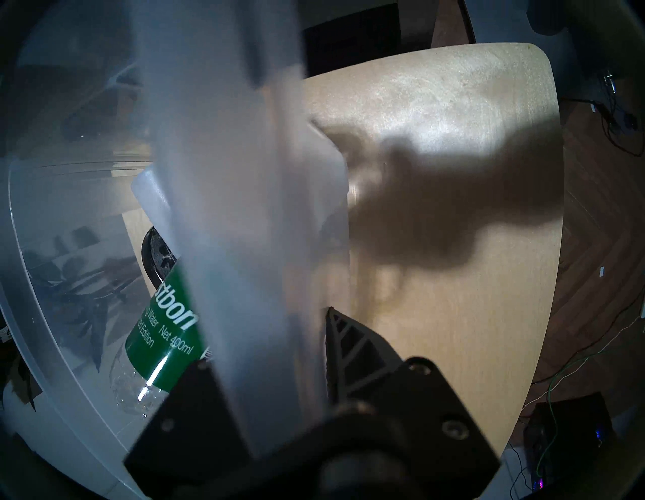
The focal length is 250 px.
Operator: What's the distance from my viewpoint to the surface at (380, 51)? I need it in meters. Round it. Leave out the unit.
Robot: 0.21
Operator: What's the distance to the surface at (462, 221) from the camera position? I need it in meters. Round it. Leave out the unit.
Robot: 0.23
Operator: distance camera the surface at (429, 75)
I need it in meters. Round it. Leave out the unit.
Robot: 0.20
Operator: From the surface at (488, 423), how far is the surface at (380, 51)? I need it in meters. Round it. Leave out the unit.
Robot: 0.48
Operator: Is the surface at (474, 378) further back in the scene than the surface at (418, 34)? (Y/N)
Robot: Y
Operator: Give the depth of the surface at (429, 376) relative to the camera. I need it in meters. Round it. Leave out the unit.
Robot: 0.07
